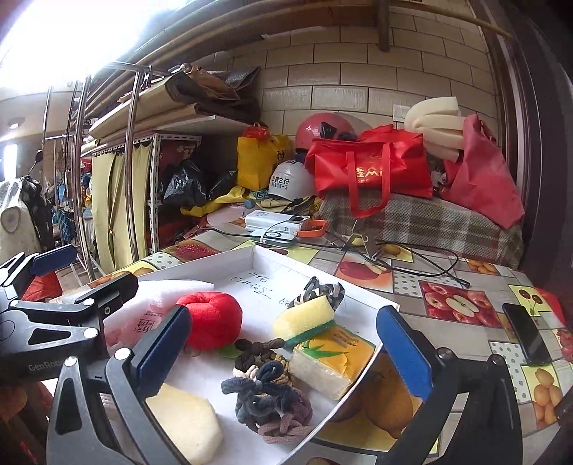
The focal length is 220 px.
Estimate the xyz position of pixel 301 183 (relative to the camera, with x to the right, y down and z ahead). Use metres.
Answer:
(0.066, -0.223, 0.808)

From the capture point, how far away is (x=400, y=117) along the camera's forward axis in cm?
76.2

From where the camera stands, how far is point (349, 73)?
2.573ft

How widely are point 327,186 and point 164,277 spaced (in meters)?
0.54

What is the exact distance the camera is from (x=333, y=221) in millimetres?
696

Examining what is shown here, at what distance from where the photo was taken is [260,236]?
47.6cm

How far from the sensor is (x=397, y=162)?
53.9cm

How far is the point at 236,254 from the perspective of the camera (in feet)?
1.11

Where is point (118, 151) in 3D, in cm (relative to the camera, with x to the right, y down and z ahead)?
(-99.1, -54.6, 96.8)

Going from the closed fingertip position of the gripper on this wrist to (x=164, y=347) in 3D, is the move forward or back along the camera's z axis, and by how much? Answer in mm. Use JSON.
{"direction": "back", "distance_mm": 53}

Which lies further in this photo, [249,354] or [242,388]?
[249,354]

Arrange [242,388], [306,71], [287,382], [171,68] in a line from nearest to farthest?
[242,388]
[287,382]
[306,71]
[171,68]

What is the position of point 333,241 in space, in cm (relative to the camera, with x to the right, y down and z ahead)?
(11.3, -0.3, 49.4)

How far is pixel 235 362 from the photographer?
165mm

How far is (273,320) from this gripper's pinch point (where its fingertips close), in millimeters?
130

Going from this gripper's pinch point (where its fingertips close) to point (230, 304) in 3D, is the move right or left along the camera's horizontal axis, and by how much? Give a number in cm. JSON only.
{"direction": "left", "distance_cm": 5.1}

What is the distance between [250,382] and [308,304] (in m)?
0.09

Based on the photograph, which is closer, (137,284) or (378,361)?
(137,284)

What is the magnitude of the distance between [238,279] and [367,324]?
0.20 meters

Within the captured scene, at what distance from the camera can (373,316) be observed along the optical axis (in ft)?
0.78

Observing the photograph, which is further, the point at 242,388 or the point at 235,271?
the point at 235,271

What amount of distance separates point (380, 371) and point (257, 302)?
0.563ft

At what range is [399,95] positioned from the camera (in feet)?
2.39

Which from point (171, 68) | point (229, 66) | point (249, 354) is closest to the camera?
point (249, 354)

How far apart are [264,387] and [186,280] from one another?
209 millimetres

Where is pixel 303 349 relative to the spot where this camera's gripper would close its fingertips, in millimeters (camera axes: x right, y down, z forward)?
(14, 43, 22)

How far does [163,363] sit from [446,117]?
84.2cm
